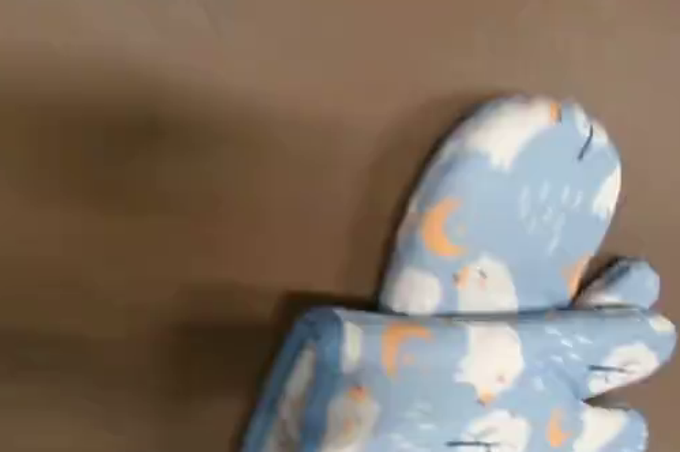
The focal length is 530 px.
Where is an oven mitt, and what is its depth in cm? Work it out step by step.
Location: (514, 200)
Edge pixels: (470, 312), (553, 101)
Span in the image = √((553 - 470)² + (312 - 101)²) = 227 px
Real span ≈ 9.2 cm
Depth = focal length · real span / span in the image = 530 · 9.2 / 227 = 21.5 cm
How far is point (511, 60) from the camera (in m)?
0.214
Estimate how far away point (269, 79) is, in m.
0.185
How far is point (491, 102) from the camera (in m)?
0.211
